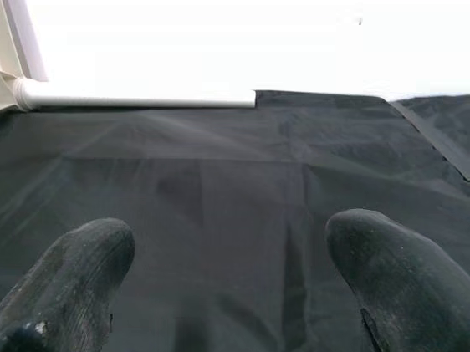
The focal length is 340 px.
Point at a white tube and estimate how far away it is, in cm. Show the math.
Location: (32, 94)
Edge pixels: (14, 94), (255, 94)
Apparent span = 255 - 14 = 241 px
True span ~ 37.3 cm
Depth = focal length * true span / apparent span = 340 * 37.3 / 241 = 52.6 cm
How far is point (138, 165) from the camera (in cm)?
34.8
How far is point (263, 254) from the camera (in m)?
0.225
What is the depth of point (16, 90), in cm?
51.4
